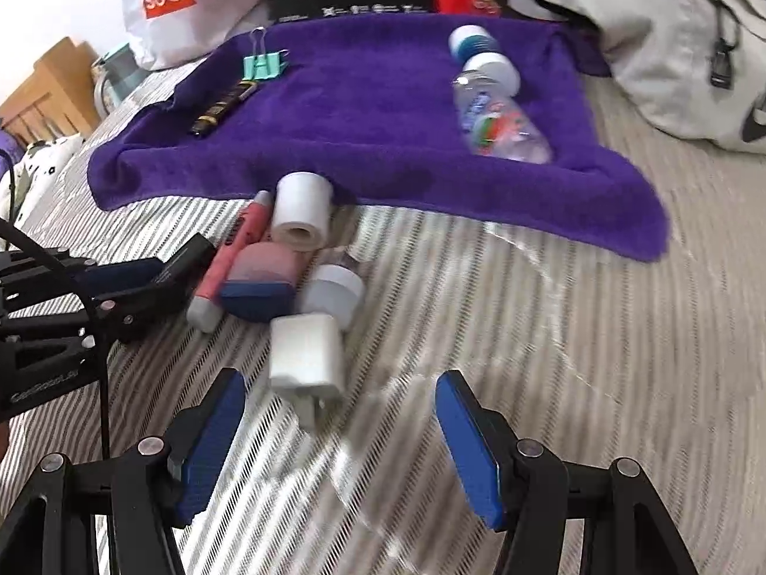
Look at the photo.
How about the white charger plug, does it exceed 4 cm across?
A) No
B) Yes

A)

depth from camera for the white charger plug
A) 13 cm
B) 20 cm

A)

